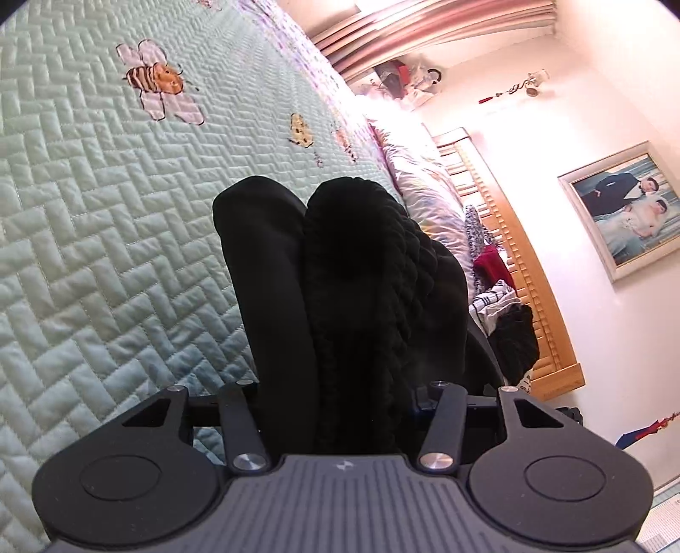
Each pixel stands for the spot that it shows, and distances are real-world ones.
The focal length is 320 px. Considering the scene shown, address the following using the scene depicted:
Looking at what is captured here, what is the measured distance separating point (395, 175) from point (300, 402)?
1.242 m

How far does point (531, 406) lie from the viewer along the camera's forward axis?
0.258 feet

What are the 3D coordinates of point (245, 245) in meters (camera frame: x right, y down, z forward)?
(-0.037, -0.017, 0.114)

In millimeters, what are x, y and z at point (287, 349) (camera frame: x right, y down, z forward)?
(-19, 20, 107)

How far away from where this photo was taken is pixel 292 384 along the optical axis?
4.14 inches

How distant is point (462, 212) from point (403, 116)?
724mm

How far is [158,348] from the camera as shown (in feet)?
0.455

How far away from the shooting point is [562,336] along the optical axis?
3.968 ft

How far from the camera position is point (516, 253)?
1.443 metres

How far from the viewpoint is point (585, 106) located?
4.757 ft

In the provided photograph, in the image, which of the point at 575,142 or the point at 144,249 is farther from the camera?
the point at 575,142

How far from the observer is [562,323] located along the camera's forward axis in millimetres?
1229

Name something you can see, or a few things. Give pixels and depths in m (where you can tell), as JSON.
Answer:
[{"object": "bed", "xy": [106, 255], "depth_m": 0.125}, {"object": "black garment", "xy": [366, 272]}]

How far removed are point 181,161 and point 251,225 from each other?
136 mm

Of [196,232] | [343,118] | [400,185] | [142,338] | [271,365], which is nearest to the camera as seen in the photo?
[271,365]

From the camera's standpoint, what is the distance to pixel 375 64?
6.248 feet

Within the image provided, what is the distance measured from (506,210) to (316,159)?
4.640 feet

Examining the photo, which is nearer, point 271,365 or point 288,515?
point 288,515
